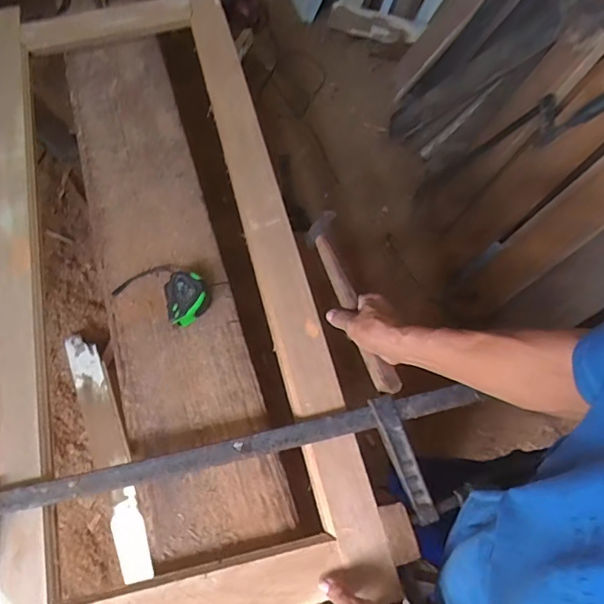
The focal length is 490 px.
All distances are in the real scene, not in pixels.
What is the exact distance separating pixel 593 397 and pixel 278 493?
39.6cm

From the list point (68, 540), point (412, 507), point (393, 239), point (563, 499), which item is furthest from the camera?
point (393, 239)

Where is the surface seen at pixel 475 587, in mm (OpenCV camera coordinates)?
(173, 289, 505)

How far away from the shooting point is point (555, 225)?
4.688 feet

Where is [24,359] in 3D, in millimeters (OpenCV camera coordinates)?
(-402, 83, 659)

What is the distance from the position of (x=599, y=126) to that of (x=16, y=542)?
5.248ft

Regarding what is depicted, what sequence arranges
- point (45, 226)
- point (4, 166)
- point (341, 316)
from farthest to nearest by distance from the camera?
1. point (45, 226)
2. point (4, 166)
3. point (341, 316)

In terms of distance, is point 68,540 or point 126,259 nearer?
point 126,259

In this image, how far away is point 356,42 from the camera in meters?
2.06

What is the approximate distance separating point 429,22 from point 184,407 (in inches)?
80.98

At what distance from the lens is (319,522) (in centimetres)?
63.6

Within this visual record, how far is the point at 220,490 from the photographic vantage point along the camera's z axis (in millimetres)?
644

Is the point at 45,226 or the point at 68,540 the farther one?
the point at 45,226

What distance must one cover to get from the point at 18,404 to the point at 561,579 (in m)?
0.64

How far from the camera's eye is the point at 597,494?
0.34 meters

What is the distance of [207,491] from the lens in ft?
2.10

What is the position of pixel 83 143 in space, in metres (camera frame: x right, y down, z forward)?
(-0.407, -0.295, 0.875)

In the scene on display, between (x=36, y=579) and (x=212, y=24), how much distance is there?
954mm

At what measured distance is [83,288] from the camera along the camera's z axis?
1.26 m

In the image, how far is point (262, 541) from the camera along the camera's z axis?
2.023 feet

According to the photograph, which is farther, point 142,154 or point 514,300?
point 514,300

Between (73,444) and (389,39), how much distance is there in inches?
77.82

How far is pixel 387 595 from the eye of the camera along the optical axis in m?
0.58
